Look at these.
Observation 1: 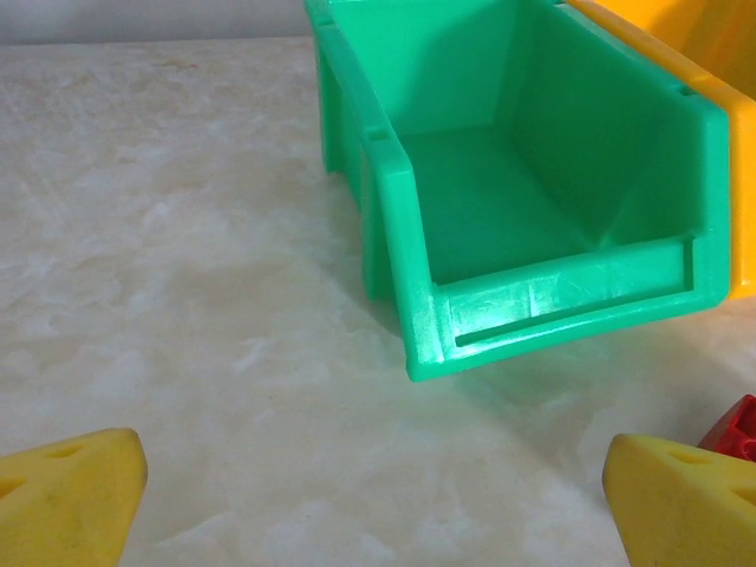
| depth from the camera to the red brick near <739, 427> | 15 centimetres |
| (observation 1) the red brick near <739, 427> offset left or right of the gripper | 12 centimetres to the right |
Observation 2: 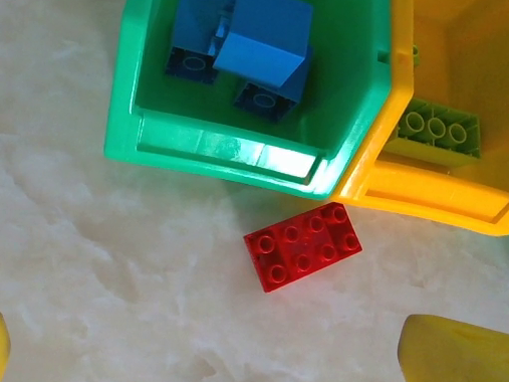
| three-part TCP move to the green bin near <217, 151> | 1 centimetre to the right; 0 centimetres up; 12 centimetres forward |
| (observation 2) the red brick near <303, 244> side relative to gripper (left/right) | right |
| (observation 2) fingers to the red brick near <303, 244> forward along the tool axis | 11 centimetres |
